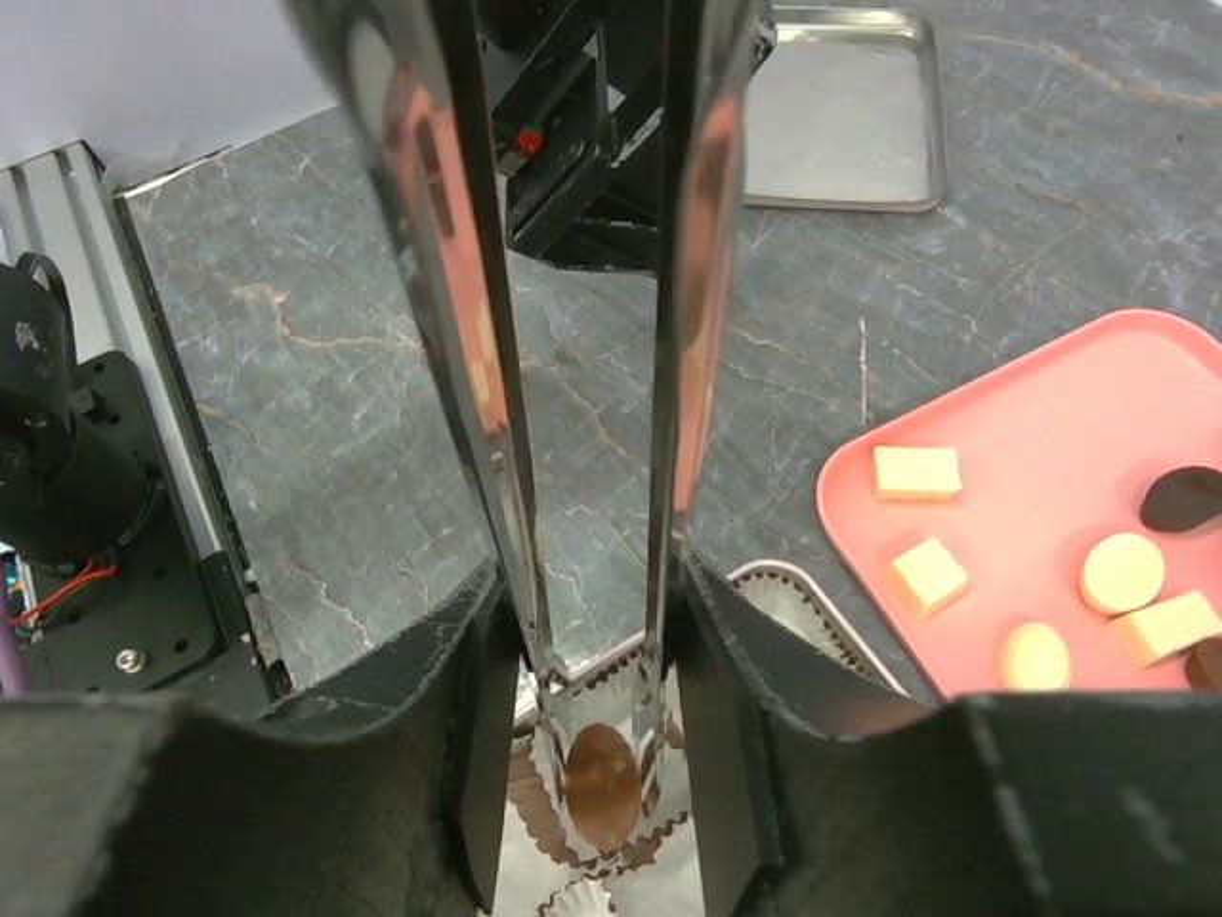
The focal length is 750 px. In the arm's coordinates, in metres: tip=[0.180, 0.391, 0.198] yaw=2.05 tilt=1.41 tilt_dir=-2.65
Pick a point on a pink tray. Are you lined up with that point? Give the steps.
Pink tray: at (1062, 434)
Spot straight below the gripper: (598, 564)
Gap right in the picture ≈ 0.208 m
Gap up in the picture ≈ 0.132 m
Picture right, in the arm's axes = (cos(yaw), sin(yaw)) = (cos(2.05), sin(2.05)) = (-0.461, 0.887)
Picture up, in the arm's axes = (-sin(yaw), cos(yaw)) = (-0.887, -0.461)
Move = gap right × picture right + gap up × picture up = 0.208 × (-0.461, 0.887) + 0.132 × (-0.887, -0.461) = (-0.213, 0.124) m
Goal = tip + move = (0.180, 0.391) + (-0.213, 0.124) = (-0.033, 0.515) m
Distance to move = √((-0.213)² + 0.124²) = 0.246 m
Lined up (within 0.02 m)? 0.246 ≥ 0.02, so no
